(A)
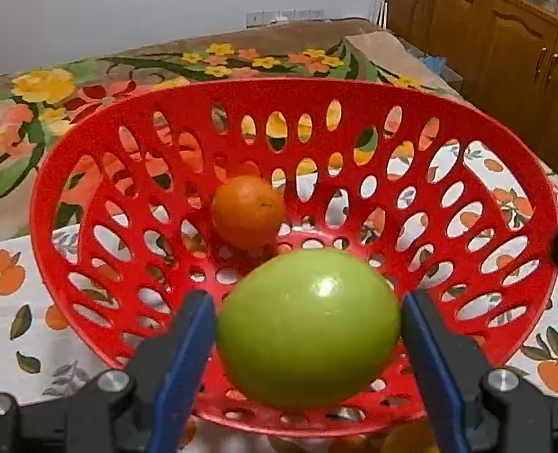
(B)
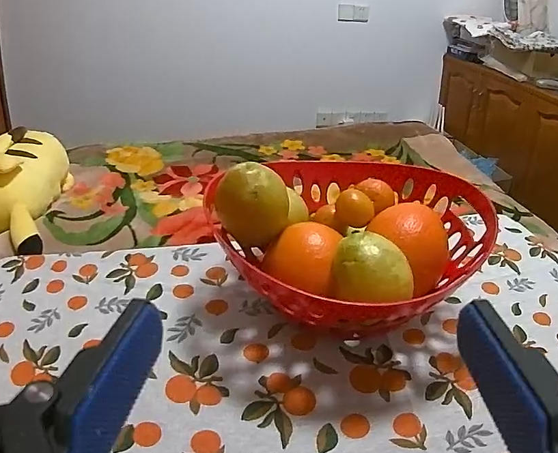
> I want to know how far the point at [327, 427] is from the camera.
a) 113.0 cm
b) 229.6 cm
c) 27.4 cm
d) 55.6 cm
c)
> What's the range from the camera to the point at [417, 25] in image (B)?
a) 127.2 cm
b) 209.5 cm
b)
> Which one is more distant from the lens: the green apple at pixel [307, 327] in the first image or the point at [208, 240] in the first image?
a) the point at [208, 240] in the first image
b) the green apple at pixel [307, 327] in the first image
a)
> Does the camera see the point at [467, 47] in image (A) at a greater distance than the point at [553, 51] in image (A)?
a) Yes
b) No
a)
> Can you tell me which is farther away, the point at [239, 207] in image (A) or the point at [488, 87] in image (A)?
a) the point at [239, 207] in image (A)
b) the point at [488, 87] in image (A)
b)
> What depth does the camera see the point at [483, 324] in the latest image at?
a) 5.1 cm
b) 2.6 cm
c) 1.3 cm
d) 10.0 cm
d)
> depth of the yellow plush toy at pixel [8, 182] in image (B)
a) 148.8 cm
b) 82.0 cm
b)
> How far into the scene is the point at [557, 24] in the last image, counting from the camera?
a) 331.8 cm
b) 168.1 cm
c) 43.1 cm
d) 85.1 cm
b)
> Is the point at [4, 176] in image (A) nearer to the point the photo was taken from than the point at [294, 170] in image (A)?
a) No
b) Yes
a)
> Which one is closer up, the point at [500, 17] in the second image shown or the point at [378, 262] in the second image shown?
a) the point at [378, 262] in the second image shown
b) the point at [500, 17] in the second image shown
a)
